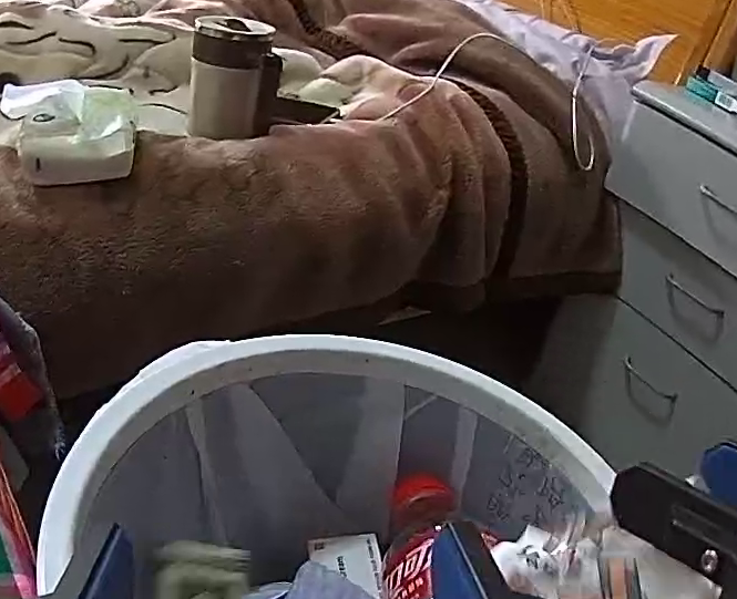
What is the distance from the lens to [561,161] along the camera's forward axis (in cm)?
87.0

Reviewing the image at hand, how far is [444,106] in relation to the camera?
0.78 m

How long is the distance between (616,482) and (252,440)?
0.606 ft

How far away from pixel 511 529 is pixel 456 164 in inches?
20.08

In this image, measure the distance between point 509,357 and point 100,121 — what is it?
0.81 metres

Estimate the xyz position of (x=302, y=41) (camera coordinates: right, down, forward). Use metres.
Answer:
(-0.108, -0.460, 1.151)

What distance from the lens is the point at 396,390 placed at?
32.4 centimetres

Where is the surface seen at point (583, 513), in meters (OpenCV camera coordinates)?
(0.098, 0.093, 0.284)

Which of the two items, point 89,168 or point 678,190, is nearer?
point 89,168

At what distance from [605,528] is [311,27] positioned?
114.8cm

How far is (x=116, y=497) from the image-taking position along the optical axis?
234 millimetres

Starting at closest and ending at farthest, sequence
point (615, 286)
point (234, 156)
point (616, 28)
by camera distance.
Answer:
point (234, 156) → point (615, 286) → point (616, 28)

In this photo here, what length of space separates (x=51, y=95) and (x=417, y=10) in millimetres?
691

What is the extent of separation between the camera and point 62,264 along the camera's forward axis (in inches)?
19.61

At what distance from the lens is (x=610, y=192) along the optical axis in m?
0.91

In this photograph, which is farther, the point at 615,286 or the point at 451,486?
the point at 615,286

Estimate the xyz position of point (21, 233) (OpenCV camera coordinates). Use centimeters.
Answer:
(-27.1, -5.7, 49.0)

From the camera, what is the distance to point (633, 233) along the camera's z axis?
35.81 inches

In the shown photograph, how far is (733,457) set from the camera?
0.18 metres

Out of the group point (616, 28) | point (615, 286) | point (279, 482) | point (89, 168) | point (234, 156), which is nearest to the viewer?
point (279, 482)

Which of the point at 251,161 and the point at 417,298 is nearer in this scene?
the point at 251,161

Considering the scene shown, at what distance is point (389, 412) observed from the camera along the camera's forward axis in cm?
32.7

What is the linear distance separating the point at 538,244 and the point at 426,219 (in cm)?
22.0
